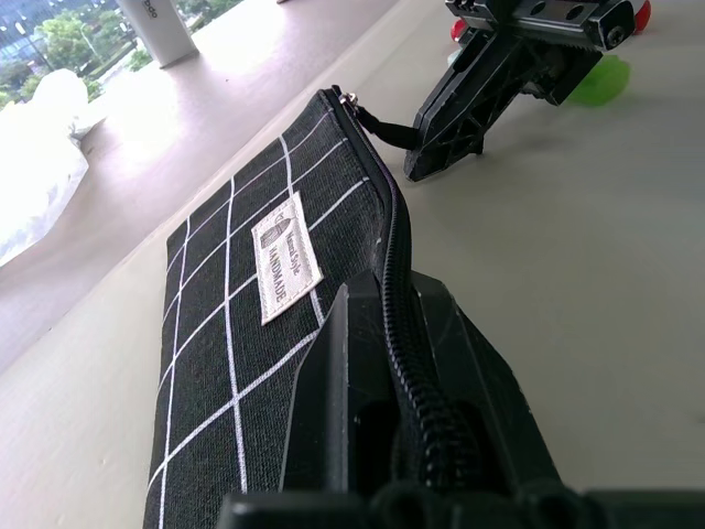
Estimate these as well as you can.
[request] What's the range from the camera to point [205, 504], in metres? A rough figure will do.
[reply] 0.11 m
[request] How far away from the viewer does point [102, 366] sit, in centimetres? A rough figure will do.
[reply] 21 cm
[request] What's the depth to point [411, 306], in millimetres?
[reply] 75 mm
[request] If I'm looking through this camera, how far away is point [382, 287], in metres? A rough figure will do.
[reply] 0.08 m
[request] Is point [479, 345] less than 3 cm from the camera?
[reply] no
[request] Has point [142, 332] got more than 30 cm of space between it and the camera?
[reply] no
